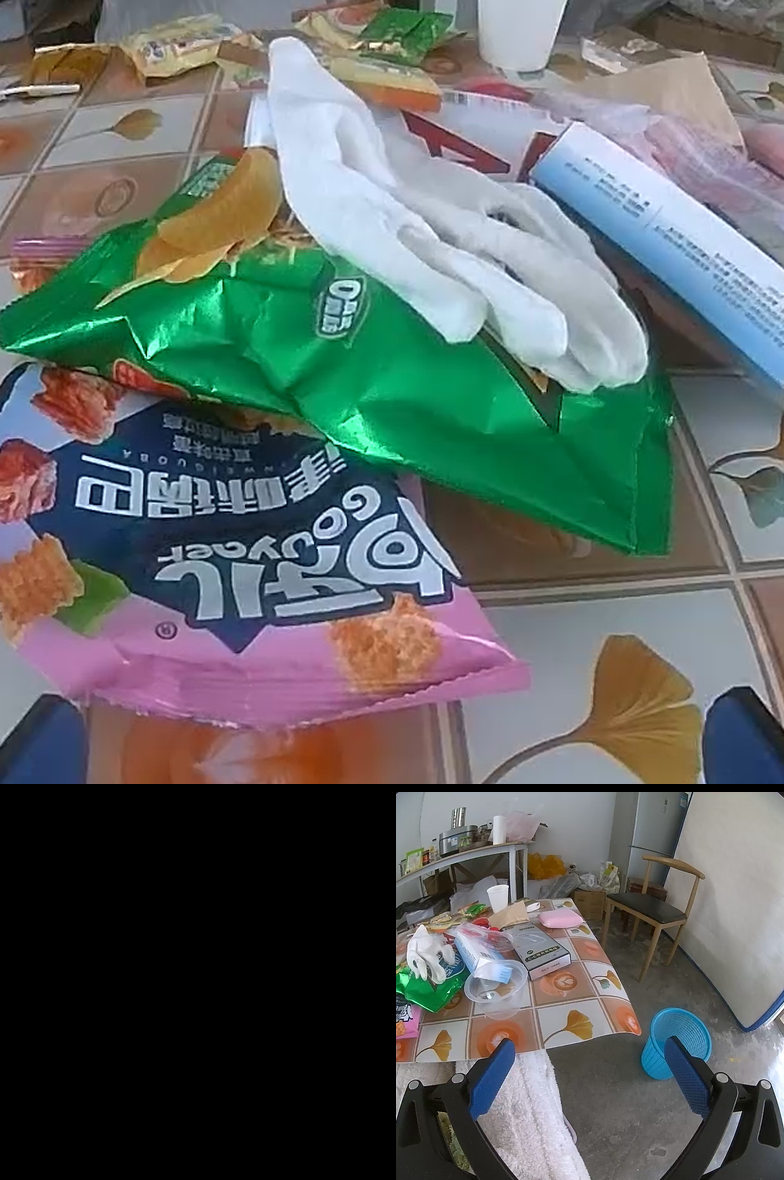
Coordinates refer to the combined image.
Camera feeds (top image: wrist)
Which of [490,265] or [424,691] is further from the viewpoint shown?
[490,265]

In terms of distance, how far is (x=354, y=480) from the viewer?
8.07 inches

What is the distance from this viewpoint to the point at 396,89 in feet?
1.021

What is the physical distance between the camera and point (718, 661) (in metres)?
0.203

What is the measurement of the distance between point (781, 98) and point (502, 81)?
0.253m

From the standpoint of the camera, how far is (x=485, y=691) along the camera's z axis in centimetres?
17.6

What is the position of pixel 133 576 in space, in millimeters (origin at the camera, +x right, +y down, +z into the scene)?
(-62, 43, 172)

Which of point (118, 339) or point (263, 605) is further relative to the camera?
point (118, 339)

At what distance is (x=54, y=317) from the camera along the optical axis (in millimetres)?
223

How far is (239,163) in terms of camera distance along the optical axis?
0.294 m

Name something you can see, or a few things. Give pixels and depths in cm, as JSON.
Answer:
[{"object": "white paper cup", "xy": [522, 6], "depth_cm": 49.6}, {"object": "green chip bag", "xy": [395, 369], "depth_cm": 21.3}, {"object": "light blue carton", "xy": [684, 256], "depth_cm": 25.1}]

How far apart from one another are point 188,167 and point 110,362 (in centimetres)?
21.8

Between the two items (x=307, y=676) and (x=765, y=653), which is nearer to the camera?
(x=307, y=676)

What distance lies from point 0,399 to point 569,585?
177 millimetres

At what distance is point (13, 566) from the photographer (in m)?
0.170

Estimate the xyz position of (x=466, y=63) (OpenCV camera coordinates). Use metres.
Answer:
(0.055, -0.247, 0.539)

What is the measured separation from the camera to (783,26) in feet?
4.838

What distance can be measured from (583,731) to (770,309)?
0.476ft
